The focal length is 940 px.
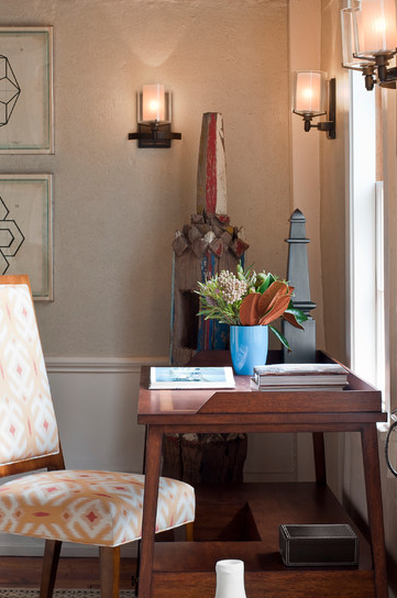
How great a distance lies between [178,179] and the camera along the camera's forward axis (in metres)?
3.77

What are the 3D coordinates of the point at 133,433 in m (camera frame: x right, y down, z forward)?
(-0.26, 0.54, 3.80)

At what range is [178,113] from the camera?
3756 mm

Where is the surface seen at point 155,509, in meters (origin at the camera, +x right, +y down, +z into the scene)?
(-0.11, 0.54, 2.42)

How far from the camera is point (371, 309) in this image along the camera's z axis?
319 cm

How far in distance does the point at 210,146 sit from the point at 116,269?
63 cm

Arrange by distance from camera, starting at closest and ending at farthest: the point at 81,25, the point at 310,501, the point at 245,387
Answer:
the point at 245,387
the point at 310,501
the point at 81,25

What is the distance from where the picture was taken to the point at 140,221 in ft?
12.4

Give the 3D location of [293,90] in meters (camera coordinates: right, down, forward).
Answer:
(0.37, -0.81, 3.64)

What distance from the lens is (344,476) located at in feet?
11.0

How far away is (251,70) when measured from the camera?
3.75 metres

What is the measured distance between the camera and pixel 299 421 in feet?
7.79

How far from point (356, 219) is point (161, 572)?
1.33m

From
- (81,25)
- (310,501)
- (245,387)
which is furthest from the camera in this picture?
(81,25)

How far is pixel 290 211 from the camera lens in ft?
12.4

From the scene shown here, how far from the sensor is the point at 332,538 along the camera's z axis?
246 centimetres

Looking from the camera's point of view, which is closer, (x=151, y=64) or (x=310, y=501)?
(x=310, y=501)

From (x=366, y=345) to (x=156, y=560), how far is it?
1.05 metres

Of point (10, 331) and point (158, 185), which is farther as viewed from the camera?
point (158, 185)

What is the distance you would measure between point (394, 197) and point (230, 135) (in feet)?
4.42

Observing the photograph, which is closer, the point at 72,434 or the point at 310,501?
the point at 310,501

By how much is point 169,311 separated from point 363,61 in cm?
162

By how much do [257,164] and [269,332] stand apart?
68 centimetres
